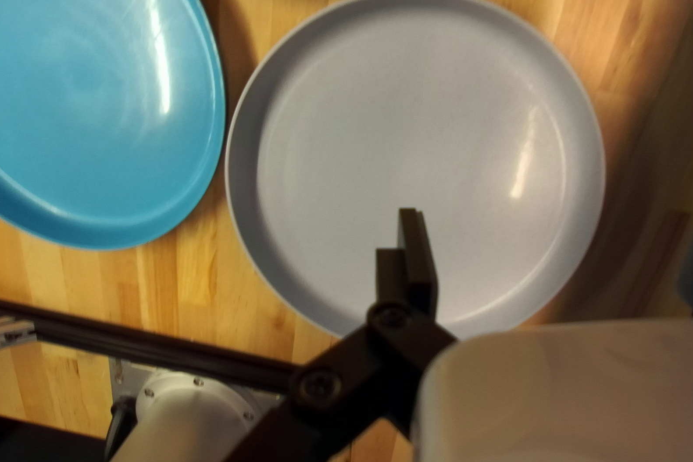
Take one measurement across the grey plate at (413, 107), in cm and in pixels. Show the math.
True size ≈ 24.5 cm
Edges: (226, 168), (603, 168)
Size in the image = 603 - 226 = 377 px
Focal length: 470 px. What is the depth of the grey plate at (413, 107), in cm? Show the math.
Distance = focal length × true size / size in the image = 470 × 24.5 / 377 = 30.5 cm
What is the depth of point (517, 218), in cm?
32.8
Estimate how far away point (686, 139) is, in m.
0.296
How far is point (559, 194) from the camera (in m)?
0.317
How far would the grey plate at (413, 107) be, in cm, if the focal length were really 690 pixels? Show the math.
Distance = focal length × true size / size in the image = 690 × 24.5 / 377 = 44.8 cm
